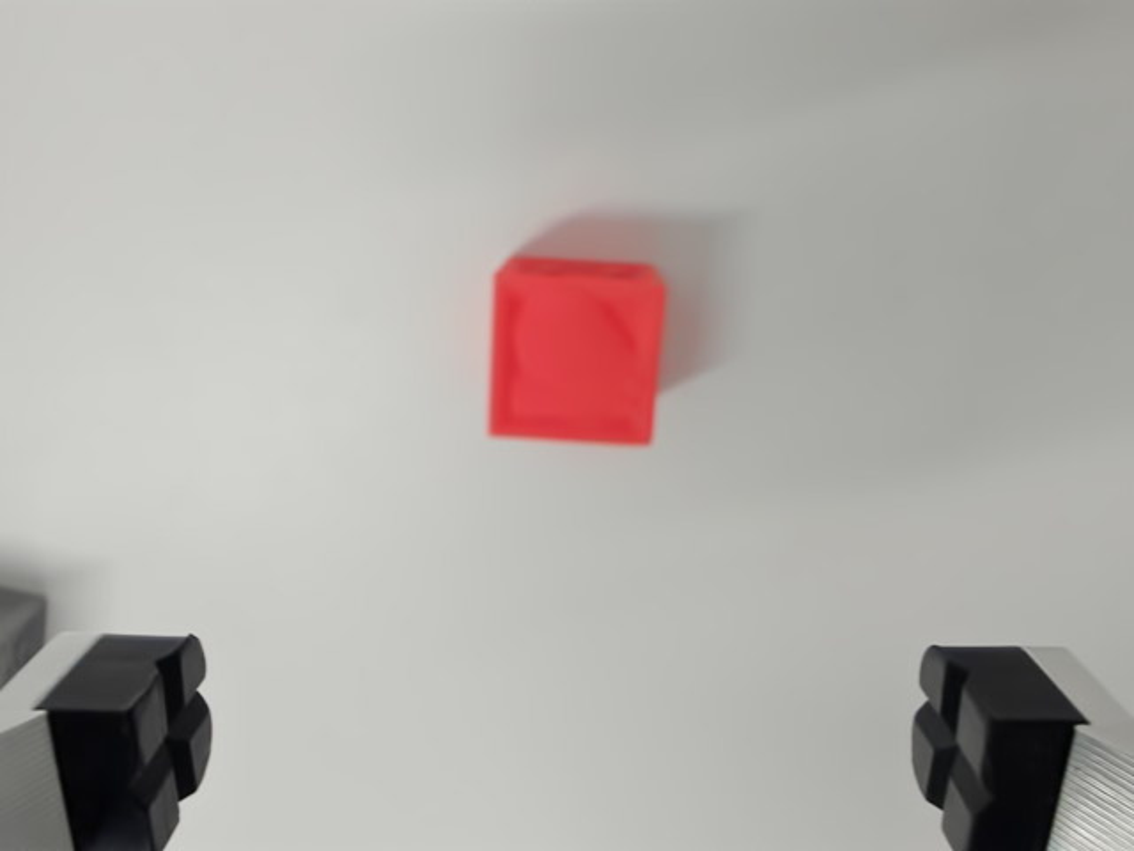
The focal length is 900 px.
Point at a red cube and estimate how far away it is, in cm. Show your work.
Position in the image: (576, 344)
Edges: (494, 345), (660, 355)
Size in the image = sqrt((660 - 494)^2 + (355 - 345)^2) = 166 px
Physical size: about 5.3 cm
Depth = focal length * physical size / size in the image = 900 * 5.3 / 166 = 28.7 cm
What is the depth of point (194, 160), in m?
0.319
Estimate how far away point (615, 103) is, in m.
0.313
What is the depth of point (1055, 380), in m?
0.341
